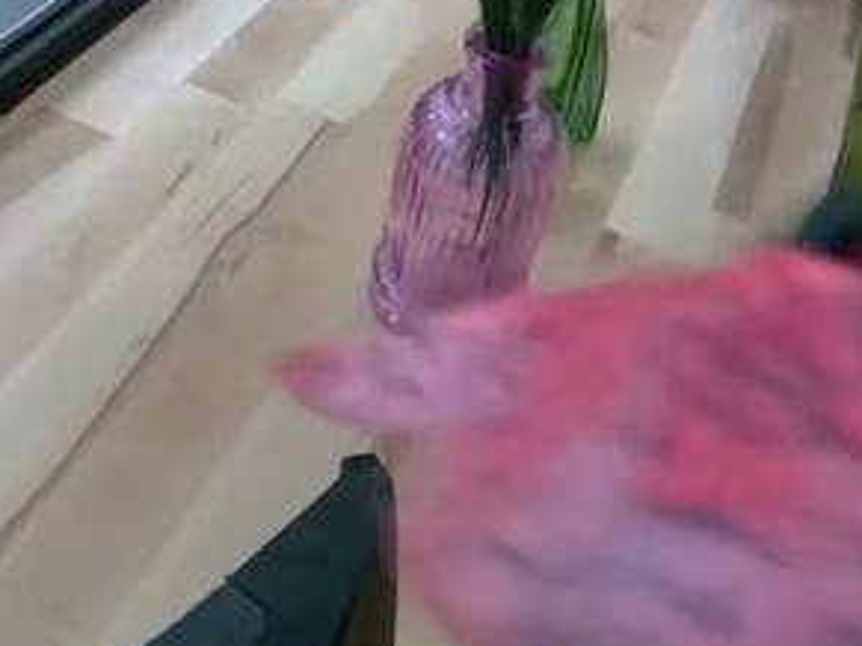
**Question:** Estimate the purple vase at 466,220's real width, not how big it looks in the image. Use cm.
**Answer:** Somewhere near 5.8 cm.

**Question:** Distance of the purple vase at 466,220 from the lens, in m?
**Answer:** Looks like 0.342 m.

